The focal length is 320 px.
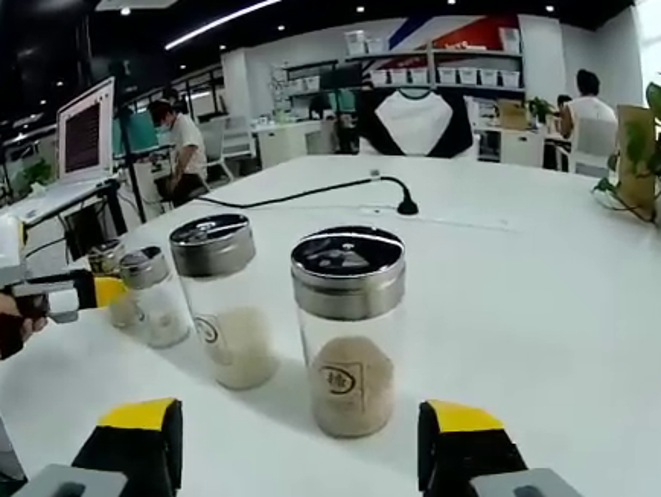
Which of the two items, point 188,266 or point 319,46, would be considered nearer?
point 188,266

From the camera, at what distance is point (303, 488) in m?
0.144

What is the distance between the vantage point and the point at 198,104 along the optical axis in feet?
18.082

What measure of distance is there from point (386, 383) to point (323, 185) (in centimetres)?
63.2

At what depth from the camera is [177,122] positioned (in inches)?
79.69

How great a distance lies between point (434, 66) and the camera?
4.127 meters

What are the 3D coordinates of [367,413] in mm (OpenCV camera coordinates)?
(23, 94, 166)

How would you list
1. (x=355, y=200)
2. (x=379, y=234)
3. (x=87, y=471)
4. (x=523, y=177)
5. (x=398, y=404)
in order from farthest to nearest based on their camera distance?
1. (x=523, y=177)
2. (x=355, y=200)
3. (x=398, y=404)
4. (x=379, y=234)
5. (x=87, y=471)

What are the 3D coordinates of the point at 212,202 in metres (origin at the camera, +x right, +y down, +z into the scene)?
(-0.275, -0.111, 0.714)

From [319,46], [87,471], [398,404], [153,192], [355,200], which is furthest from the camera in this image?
[319,46]

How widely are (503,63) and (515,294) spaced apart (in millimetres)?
4974

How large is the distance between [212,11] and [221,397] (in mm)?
5073

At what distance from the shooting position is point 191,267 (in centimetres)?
17.7

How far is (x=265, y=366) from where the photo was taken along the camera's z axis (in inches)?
8.72

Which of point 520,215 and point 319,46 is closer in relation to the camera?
point 520,215

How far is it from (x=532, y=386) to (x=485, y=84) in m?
4.858

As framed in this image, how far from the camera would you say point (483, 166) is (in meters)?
0.869

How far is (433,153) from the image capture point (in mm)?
1169

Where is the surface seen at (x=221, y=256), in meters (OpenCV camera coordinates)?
(-0.063, 0.005, 0.178)

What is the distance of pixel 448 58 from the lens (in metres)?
4.058

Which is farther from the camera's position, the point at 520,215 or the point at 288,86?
the point at 288,86

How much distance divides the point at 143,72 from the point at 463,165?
1.944 m

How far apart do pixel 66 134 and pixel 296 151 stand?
2.970 m
